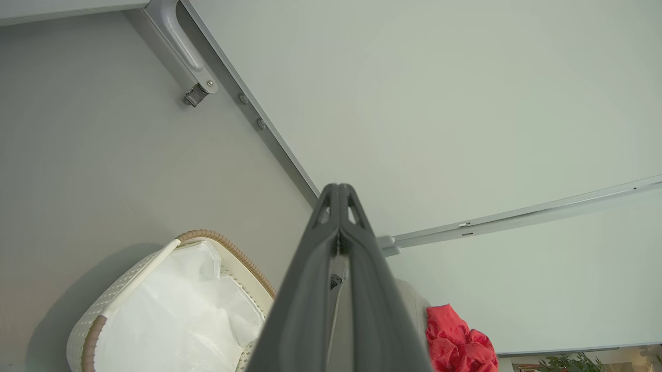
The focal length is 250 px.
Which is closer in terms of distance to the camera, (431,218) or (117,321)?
(117,321)

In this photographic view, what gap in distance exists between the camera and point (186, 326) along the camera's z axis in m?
0.42

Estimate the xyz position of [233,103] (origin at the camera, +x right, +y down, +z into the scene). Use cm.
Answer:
(-28.7, -21.9, 74.7)

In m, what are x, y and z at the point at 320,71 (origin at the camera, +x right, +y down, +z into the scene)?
(-0.025, -0.265, 0.633)

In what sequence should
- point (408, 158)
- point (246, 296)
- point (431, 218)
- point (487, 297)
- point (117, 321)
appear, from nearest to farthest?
point (117, 321) < point (246, 296) < point (408, 158) < point (431, 218) < point (487, 297)

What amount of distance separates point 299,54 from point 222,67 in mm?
252

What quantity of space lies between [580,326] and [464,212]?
89.3 cm

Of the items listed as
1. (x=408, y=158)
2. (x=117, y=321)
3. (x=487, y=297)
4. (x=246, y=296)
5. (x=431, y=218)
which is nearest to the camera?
(x=117, y=321)

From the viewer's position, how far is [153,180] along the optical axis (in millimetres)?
489

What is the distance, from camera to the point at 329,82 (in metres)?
0.65

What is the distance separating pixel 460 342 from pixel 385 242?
40.7 centimetres

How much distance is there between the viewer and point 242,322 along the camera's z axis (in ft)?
1.59

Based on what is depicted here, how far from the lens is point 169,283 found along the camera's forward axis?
40.4 centimetres

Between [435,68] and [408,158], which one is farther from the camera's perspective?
[408,158]

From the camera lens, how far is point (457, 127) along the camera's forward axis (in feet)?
2.15

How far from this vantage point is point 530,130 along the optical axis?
0.62 metres

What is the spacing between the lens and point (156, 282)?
0.39m

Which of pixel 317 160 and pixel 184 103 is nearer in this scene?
pixel 184 103

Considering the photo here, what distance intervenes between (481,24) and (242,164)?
0.66 meters

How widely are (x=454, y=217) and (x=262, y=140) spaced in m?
0.68

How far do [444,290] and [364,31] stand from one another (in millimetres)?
1040

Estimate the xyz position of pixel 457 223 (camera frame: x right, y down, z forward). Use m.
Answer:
(0.429, 0.158, 0.845)

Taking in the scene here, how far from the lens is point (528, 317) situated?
1066 millimetres
